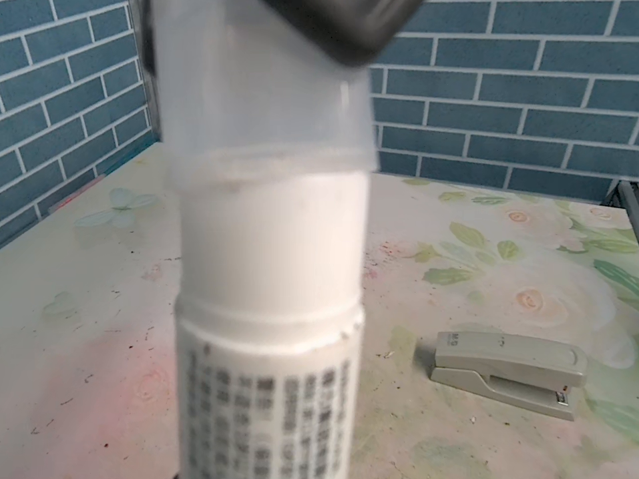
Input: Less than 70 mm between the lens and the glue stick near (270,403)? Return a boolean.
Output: true
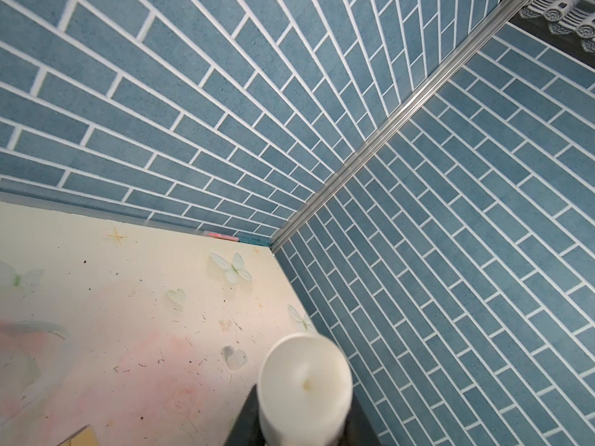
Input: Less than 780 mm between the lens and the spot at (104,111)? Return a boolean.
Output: true
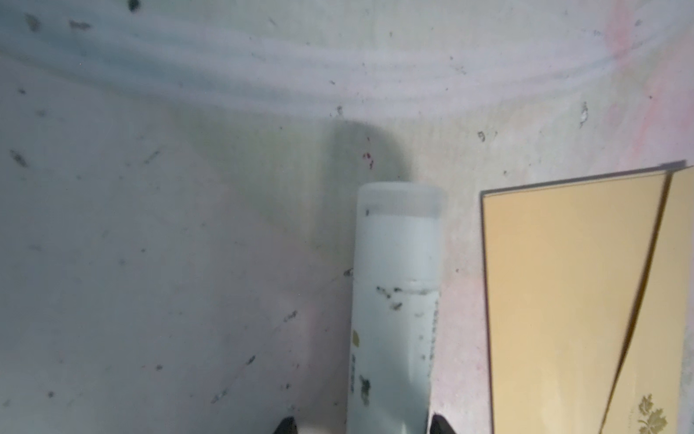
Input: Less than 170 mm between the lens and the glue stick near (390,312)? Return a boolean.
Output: true
